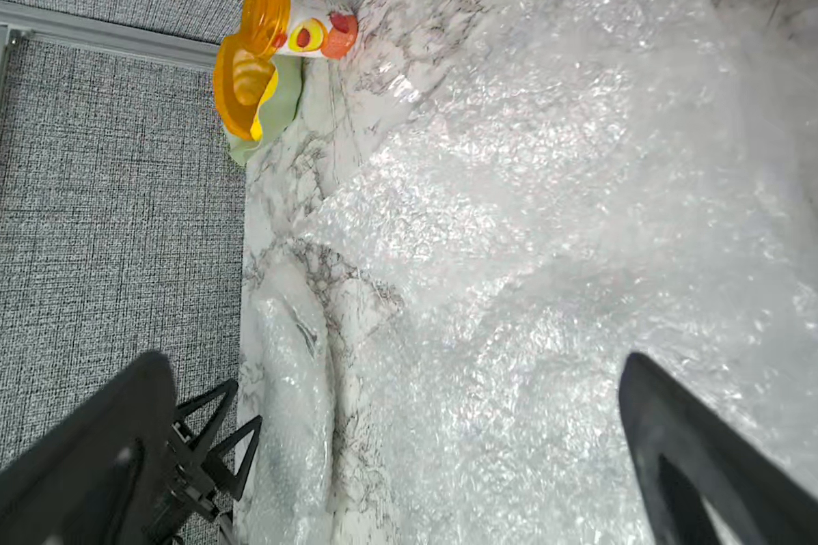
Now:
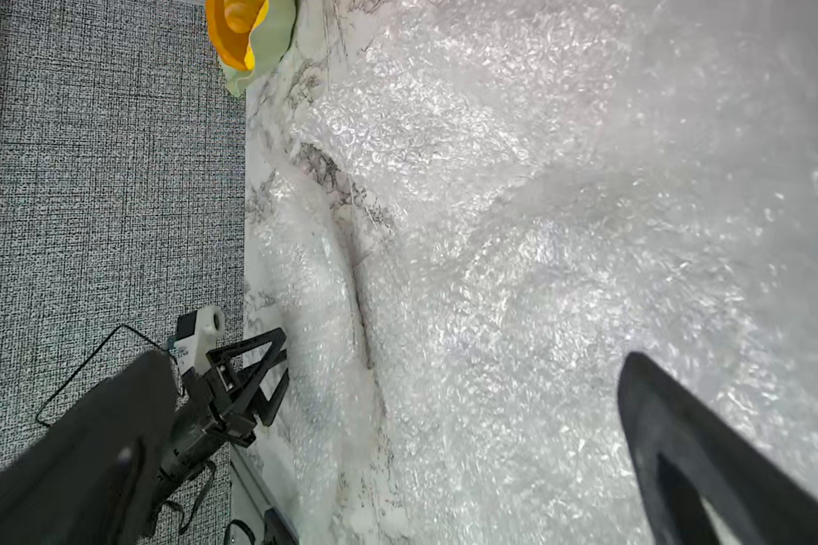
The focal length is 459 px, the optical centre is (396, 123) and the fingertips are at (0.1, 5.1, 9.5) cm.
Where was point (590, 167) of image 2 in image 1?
[594, 262]
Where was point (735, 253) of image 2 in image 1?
[731, 353]
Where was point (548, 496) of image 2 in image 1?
out of view
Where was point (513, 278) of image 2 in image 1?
[525, 364]
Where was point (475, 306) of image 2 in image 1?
[488, 391]
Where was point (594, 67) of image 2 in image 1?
[596, 175]
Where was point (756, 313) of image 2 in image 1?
[754, 412]
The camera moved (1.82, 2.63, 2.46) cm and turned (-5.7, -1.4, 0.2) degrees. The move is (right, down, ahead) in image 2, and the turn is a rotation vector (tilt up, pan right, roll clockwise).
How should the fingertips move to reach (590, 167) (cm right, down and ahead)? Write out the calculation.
In image 1: (594, 262)
Lens distortion: small, but non-square pixels can throw off triangulation
Estimated depth: about 24.2 cm
Right of the camera = (x - centre x) * depth / focal length = (590 - 396) * 24.2 / 459 = 10.2 cm
Down from the camera = (y - centre y) * depth / focal length = (167 - 123) * 24.2 / 459 = 2.3 cm
From the fingertips = (right, down, depth) - fingertips = (10.2, 2.3, 24.2) - (0.1, 5.1, 9.5) = (10.1, -2.8, 14.7) cm
If I closed now, would that point be between the fingertips? no
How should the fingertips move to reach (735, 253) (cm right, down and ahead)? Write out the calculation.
In image 1: (731, 353)
Lens distortion: small, but non-square pixels can throw off triangulation
Estimated depth: about 18.4 cm
Right of the camera: about 13.6 cm
Down from the camera: about 4.9 cm
From the fingertips = (right, down, depth) - fingertips = (13.6, 4.9, 18.4) - (0.1, 5.1, 9.5) = (13.5, -0.2, 8.9) cm
If I closed now, would that point be between the fingertips? no
